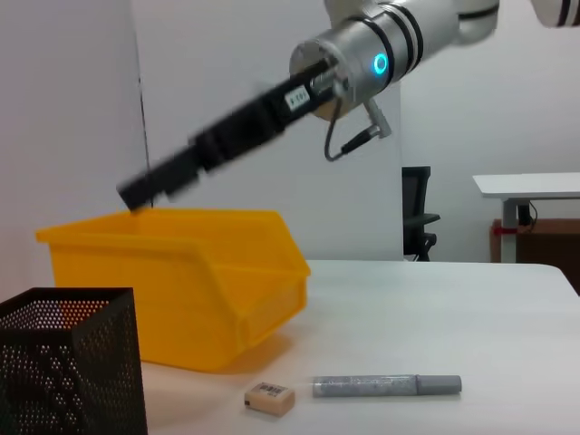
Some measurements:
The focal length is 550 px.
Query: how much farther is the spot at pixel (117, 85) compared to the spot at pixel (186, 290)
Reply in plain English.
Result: Depth difference is 35.1 centimeters.
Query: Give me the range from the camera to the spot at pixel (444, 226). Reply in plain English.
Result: 267.1 centimeters, roughly.
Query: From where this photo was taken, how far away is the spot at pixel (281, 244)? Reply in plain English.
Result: That's 54.8 centimeters.
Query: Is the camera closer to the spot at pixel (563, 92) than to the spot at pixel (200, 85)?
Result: no
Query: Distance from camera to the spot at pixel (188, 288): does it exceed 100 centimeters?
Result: no
